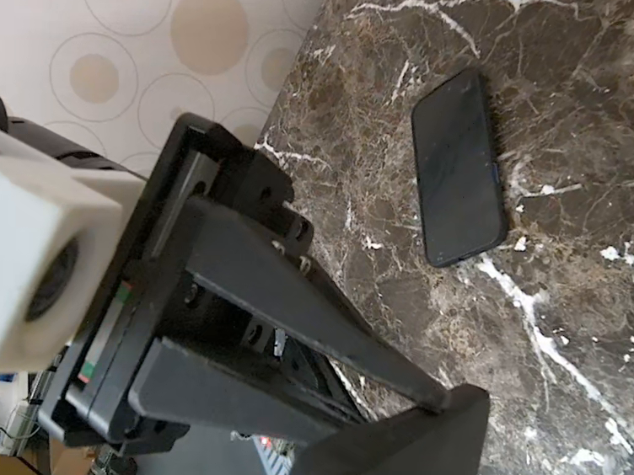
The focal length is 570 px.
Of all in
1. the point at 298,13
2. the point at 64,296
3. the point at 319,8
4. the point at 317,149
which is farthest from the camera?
the point at 298,13

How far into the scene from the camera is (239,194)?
0.194 metres

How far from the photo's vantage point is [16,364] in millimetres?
113

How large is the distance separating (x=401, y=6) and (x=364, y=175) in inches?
6.70

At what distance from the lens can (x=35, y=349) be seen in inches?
4.69

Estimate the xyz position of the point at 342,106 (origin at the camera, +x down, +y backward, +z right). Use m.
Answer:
(-0.134, -0.622, 0.028)

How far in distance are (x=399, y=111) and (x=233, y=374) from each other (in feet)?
1.411

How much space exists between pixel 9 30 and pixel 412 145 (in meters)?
0.487

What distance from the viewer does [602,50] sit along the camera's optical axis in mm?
389

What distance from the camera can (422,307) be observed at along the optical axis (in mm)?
460

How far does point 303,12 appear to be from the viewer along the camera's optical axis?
2.563 feet

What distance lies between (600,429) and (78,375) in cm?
29.2

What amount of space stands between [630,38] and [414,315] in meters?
0.240

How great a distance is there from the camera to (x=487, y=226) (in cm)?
41.9

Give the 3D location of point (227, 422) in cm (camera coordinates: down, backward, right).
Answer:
(4.7, -15.3, -2.4)

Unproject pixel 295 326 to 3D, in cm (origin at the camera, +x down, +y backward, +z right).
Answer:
(2.3, -15.5, -0.6)

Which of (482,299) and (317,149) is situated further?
(317,149)

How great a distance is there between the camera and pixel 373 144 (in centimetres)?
56.6

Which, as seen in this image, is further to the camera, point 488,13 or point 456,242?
point 488,13

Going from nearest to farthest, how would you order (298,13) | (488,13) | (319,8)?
(488,13) < (319,8) < (298,13)

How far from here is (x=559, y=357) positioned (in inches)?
14.10

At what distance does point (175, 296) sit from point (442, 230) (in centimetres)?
32.5

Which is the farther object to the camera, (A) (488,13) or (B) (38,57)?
(B) (38,57)
